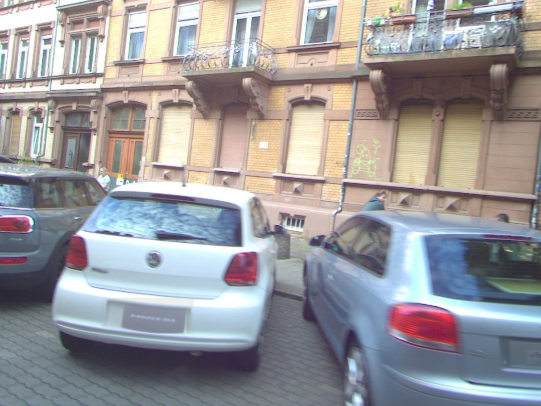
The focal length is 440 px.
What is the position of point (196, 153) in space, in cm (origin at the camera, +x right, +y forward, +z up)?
(-256, 1539, 165)

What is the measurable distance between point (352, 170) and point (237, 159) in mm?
4314

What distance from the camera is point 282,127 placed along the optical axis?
1345cm

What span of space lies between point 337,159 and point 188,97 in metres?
6.25

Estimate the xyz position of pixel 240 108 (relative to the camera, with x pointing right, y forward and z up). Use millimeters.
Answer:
(-969, 14612, 3005)

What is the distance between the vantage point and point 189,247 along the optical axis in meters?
3.22

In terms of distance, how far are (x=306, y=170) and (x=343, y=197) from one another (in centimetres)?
159

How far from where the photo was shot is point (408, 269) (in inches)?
102

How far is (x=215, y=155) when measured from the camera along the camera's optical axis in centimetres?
1487

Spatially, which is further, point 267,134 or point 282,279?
point 267,134

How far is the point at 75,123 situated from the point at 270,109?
1127 cm

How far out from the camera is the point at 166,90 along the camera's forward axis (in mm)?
16266

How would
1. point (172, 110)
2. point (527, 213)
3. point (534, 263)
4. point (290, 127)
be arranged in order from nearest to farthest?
point (534, 263) < point (527, 213) < point (290, 127) < point (172, 110)

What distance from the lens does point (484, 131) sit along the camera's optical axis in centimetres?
1021

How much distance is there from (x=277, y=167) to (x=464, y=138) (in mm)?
5410

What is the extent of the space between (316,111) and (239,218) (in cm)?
1004

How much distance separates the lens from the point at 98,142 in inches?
720

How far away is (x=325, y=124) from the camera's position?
1268cm

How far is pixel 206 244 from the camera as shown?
3242mm

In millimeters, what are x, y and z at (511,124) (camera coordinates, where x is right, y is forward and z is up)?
(5523, 9886, 1724)

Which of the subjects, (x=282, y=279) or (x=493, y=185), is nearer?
(x=282, y=279)

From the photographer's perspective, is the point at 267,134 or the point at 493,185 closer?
the point at 493,185

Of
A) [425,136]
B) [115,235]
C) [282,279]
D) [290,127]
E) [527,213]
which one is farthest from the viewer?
[290,127]
